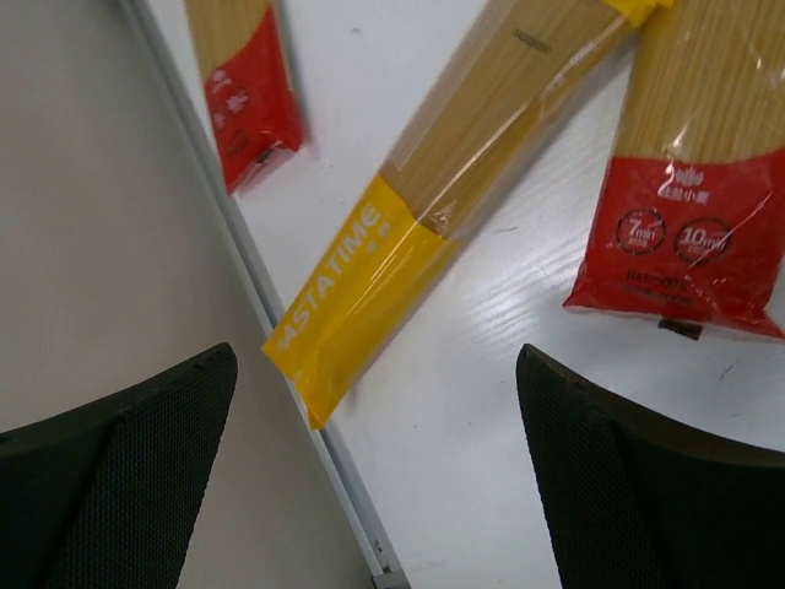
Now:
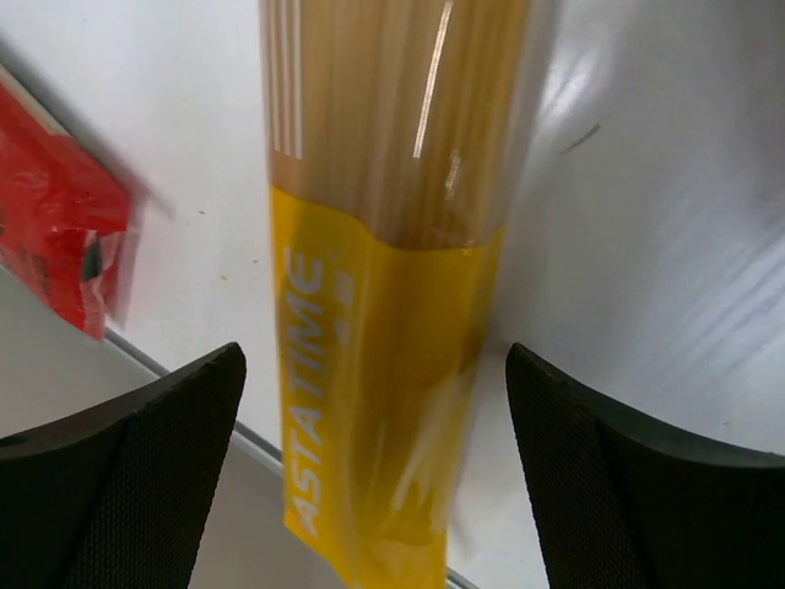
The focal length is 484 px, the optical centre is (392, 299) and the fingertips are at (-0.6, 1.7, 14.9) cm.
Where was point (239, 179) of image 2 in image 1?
[363, 159]
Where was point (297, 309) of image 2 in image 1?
[355, 230]
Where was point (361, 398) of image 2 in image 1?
[361, 280]
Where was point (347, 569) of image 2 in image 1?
[297, 362]
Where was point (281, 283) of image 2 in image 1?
[355, 216]
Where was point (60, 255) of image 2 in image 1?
[256, 144]
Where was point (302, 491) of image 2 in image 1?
[294, 322]
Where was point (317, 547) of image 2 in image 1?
[279, 359]
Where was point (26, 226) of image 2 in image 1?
[253, 122]
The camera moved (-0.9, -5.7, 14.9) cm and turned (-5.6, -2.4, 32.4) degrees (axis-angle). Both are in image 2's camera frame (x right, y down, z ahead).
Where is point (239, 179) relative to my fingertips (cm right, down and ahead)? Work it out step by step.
Same point in image 1: (363, 159)
Lens distortion: small
With the camera's turn undone = (363, 159) rotated by (5.6, 2.4, -32.4) degrees = (296, 143)
Parallax in x = 296 - 239 = 57 px
Pixels from centre = 296 - 392 = -96 px
Depth = (focal length * move right - pixels from centre * move ahead) / parallax = (484 * (-0.9) - (-96) * 14.9) / 57 = (-435.6 - (-1430.4)) / 57 = 994.8 / 57 = 17.5 cm
Right of the camera = (x - centre x) * depth / focal length = (239 - 392) * 17.5 / 484 = -5.5 cm
Down from the camera = (y - centre y) * depth / focal length = (179 - 299) * 17.5 / 484 = -4.3 cm
From the fingertips = (right, down, depth) - fingertips = (-5.5, -4.3, 17.5) - (-0.6, 1.7, 14.9) = (-4.9, -6.0, 2.6) cm
If I closed now, would that point be between the fingertips? no
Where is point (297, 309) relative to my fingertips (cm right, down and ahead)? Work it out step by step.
Same point in image 1: (355, 230)
Lens distortion: small
With the camera's turn undone = (355, 230) rotated by (5.6, 2.4, -32.4) degrees = (329, 209)
Parallax in y = 209 - 309 = -100 px
Pixels from centre = 209 - 299 = -90 px
Depth = (focal length * move down - pixels from centre * move ahead) / parallax = (484 * (-5.7) - (-90) * 14.9) / (-100) = (-2758.8 - (-1341)) / (-100) = -1417.8 / (-100) = 14.2 cm
Right of the camera = (x - centre x) * depth / focal length = (297 - 392) * 14.2 / 484 = -2.8 cm
Down from the camera = (y - centre y) * depth / focal length = (309 - 299) * 14.2 / 484 = 0.3 cm
From the fingertips = (right, down, depth) - fingertips = (-2.8, 0.3, 14.2) - (-0.6, 1.7, 14.9) = (-2.2, -1.4, -0.7) cm
If I closed now, would that point be between the fingertips? maybe
